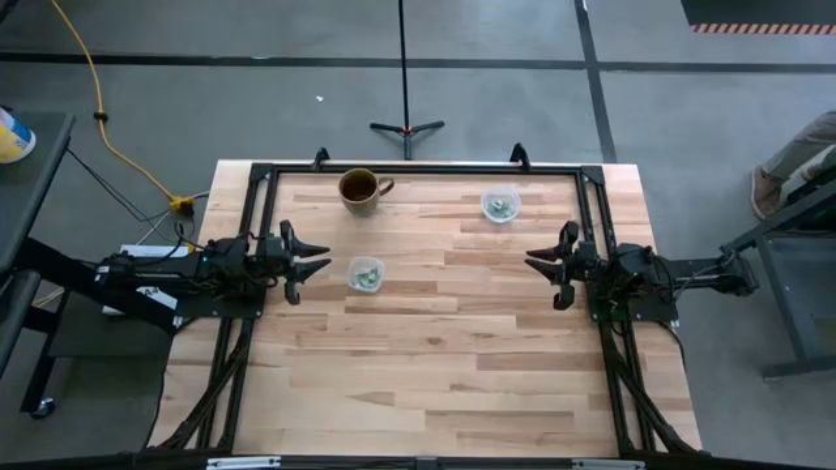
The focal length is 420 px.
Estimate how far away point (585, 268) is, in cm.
80.4
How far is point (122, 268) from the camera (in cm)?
85.2
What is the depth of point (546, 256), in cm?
89.6
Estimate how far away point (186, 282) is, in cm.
91.0
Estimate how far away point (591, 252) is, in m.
0.807
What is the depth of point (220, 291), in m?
0.903
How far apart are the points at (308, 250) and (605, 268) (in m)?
0.624
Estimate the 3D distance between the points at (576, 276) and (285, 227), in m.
0.623
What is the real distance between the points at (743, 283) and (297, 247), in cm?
95.4
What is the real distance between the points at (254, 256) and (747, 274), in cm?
106.3
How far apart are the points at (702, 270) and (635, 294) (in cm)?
13.6
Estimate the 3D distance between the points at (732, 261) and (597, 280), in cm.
28.8
